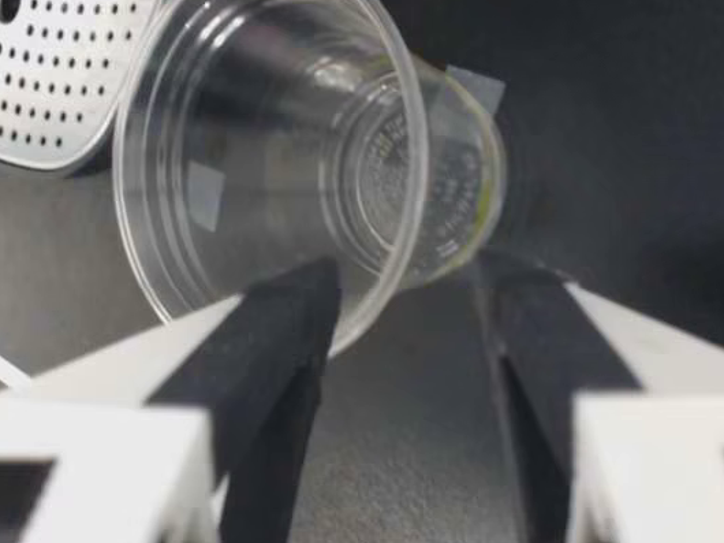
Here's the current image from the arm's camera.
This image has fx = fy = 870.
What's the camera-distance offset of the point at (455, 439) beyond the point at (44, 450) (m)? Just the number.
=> 0.177
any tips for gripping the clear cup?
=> Squeeze gently, thin plastic may crush.
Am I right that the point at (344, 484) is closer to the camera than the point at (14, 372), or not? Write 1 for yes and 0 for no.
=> 1
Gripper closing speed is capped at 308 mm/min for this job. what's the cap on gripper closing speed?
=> The closing speed is capped at 308 mm/min.
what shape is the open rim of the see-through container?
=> round, a circular ring
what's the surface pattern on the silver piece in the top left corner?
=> It has rows of small dark holes or dots.
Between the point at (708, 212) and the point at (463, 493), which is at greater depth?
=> point at (463, 493)
